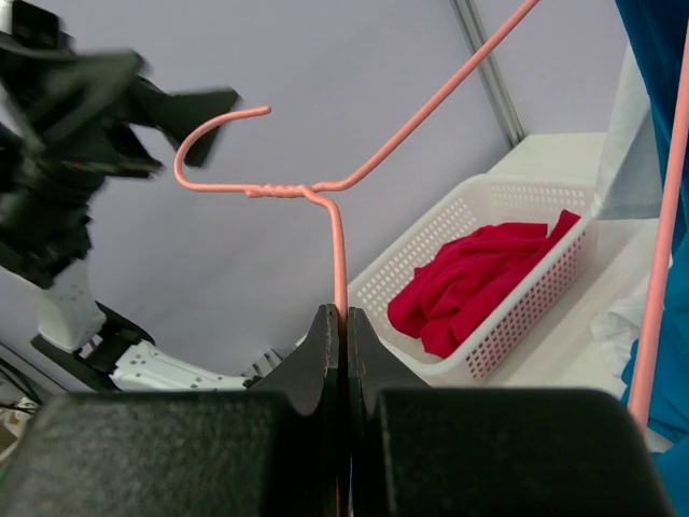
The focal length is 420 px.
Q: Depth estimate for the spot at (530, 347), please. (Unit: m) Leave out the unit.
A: 0.524
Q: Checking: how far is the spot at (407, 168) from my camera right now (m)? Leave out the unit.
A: 0.883
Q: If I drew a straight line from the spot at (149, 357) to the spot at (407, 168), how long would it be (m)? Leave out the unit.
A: 0.602
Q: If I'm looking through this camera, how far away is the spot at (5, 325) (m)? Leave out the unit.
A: 0.628
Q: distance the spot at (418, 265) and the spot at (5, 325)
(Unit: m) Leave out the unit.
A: 0.641
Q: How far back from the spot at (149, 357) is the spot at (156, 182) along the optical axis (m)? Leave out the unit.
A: 0.133
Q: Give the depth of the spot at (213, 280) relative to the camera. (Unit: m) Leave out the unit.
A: 0.762
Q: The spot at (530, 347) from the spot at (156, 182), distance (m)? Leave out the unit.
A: 0.609
